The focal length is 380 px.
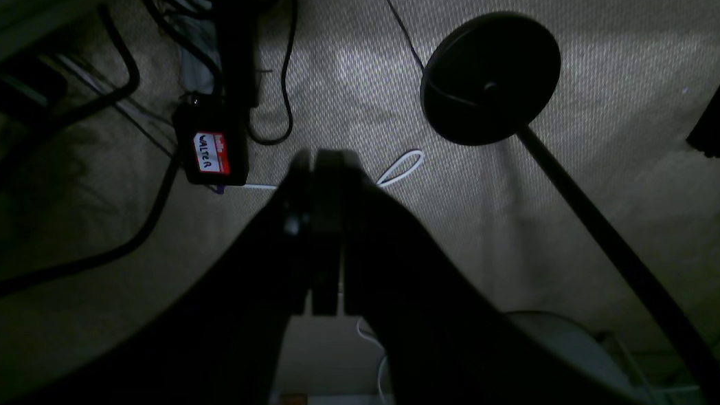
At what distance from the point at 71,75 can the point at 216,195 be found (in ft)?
0.985

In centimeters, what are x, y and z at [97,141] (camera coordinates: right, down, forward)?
(-45.8, -10.7, 62.4)

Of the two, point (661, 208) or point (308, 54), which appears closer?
point (308, 54)

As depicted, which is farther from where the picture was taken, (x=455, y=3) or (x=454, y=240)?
(x=454, y=240)

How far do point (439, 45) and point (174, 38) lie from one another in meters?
0.391

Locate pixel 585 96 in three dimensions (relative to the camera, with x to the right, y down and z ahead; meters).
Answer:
(0.374, -0.176, 0.660)

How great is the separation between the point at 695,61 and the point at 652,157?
18.1 centimetres

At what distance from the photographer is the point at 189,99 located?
582 mm

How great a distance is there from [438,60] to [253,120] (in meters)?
0.316

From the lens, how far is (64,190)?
677 millimetres

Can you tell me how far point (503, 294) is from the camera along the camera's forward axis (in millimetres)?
1009

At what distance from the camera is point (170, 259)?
0.816 metres

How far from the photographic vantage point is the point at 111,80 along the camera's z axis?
0.571 meters

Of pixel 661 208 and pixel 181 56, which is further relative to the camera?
pixel 661 208

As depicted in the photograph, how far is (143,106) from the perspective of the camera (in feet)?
1.962

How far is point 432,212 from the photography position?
2.640 feet

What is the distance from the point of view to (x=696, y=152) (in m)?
0.754

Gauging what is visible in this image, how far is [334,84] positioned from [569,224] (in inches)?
23.92

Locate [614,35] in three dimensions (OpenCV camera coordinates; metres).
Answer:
(0.383, -0.252, 0.602)

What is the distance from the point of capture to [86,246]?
2.522 feet

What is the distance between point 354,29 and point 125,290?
31.04 inches
